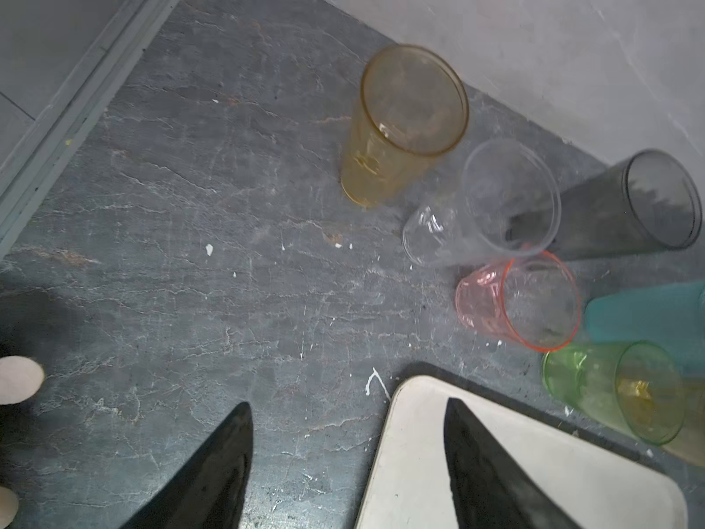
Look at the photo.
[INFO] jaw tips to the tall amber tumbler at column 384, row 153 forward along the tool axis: 0.164 m.
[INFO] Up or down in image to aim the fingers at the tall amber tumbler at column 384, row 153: Up.
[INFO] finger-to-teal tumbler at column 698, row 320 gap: 0.355 m.
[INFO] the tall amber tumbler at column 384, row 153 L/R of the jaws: Right.
